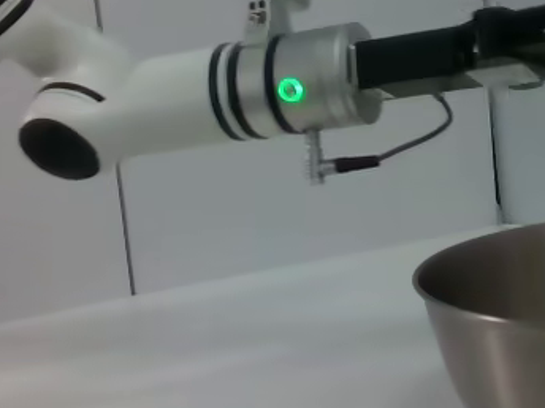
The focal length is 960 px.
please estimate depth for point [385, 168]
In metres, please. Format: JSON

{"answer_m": 0.963}

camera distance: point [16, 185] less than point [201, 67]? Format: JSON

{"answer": false}

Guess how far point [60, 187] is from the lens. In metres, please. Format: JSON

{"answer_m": 0.858}

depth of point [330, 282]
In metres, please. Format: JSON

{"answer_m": 0.854}

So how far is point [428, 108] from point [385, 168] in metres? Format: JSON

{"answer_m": 0.078}

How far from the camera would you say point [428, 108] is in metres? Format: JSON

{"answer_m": 0.971}

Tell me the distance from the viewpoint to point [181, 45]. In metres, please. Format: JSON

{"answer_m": 0.877}

